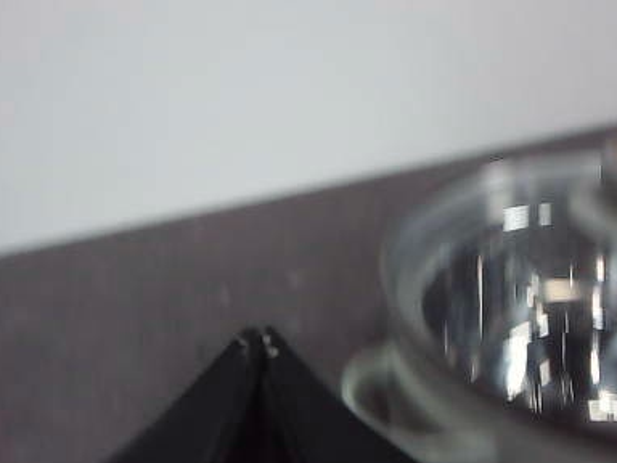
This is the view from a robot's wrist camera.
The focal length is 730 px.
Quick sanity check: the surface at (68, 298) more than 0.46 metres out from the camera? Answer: yes
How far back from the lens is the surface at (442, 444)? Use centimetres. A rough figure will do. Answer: The depth is 28 centimetres.
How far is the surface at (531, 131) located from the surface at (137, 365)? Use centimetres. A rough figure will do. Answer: Around 57 centimetres.
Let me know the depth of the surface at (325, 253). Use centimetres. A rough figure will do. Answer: The camera is 70 centimetres from the surface at (325, 253).
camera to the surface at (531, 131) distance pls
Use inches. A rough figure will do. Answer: I'd estimate 35 inches.
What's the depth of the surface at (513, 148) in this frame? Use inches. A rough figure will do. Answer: About 35 inches from the camera.
